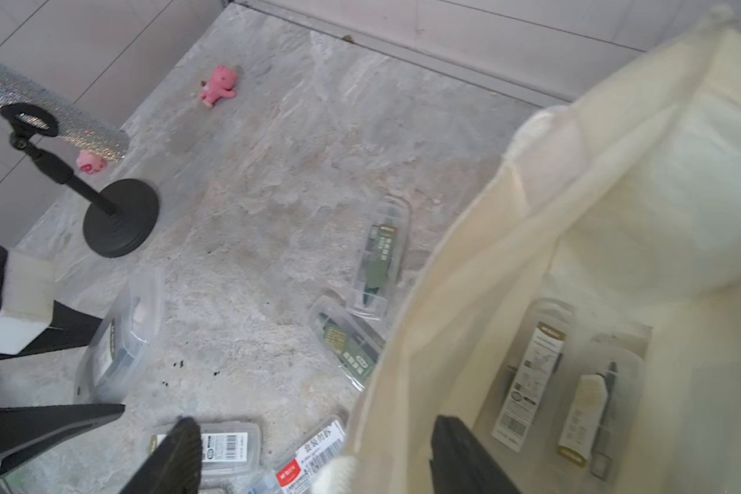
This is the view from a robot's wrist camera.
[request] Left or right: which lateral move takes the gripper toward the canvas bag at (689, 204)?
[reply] Right
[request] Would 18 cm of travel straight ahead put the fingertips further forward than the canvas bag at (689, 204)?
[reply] Yes
